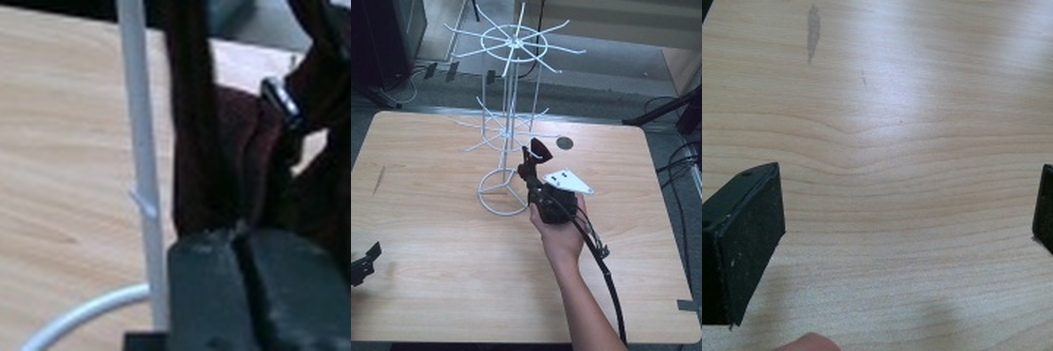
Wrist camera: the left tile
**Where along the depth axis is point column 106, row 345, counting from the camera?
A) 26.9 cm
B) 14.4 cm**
A) 26.9 cm

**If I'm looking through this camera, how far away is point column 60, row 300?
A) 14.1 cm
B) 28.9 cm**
B) 28.9 cm

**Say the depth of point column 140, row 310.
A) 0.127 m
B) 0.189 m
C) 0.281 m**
C) 0.281 m

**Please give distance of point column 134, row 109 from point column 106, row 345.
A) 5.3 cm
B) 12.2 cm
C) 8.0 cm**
B) 12.2 cm

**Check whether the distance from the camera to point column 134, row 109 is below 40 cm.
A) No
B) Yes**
B) Yes

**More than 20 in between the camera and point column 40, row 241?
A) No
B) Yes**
A) No

